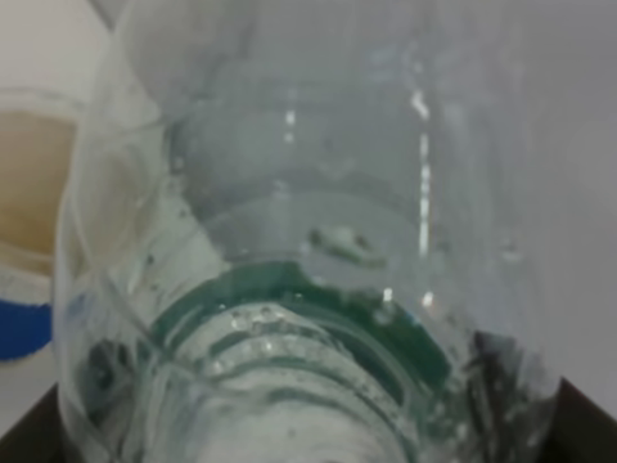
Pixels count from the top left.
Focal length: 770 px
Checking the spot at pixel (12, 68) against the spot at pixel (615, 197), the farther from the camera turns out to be the spot at pixel (12, 68).
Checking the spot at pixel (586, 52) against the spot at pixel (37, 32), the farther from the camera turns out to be the spot at pixel (37, 32).
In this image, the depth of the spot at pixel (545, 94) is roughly 351 mm.
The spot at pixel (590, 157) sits 344 mm from the camera.
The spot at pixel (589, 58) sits 337 mm from the camera.
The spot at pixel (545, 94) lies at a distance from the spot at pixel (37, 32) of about 295 mm.
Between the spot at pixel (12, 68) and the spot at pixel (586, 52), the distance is 302 mm.
